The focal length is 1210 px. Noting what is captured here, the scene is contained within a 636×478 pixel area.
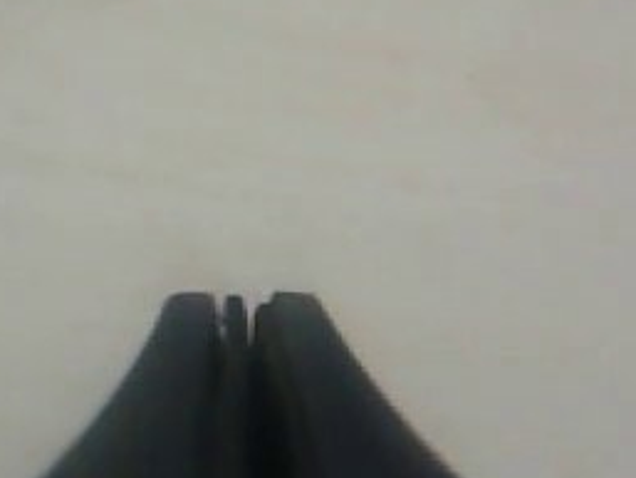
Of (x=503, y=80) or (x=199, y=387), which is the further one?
(x=503, y=80)

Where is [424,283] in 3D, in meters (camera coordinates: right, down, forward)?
(0.037, 0.015, 0.430)

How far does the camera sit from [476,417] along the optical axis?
38.6 centimetres

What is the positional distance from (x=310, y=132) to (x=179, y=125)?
0.177 ft

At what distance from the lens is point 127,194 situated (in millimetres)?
431

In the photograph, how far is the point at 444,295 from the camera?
1.404 ft

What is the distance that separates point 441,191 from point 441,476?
0.393 metres

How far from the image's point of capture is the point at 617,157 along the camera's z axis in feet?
1.721

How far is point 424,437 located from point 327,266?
7.6 cm

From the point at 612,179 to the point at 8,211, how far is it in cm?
24.8

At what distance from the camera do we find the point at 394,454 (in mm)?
87

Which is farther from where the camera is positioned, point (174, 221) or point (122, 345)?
point (174, 221)

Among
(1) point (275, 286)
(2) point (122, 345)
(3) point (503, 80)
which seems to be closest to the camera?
(2) point (122, 345)

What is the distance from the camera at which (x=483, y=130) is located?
51.8 centimetres

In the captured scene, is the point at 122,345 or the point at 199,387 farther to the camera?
the point at 122,345

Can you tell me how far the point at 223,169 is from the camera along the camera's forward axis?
454 mm

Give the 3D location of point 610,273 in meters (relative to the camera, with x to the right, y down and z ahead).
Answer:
(0.107, 0.012, 0.460)

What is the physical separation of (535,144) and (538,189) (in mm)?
33

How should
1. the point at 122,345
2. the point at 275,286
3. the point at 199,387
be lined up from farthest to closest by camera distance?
the point at 275,286
the point at 122,345
the point at 199,387

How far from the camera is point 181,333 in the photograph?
10.7 centimetres

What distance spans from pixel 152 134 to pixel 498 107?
6.36 inches

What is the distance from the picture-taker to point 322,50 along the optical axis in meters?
0.541

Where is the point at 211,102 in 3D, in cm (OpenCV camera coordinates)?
(-4.3, -5.5, 48.8)
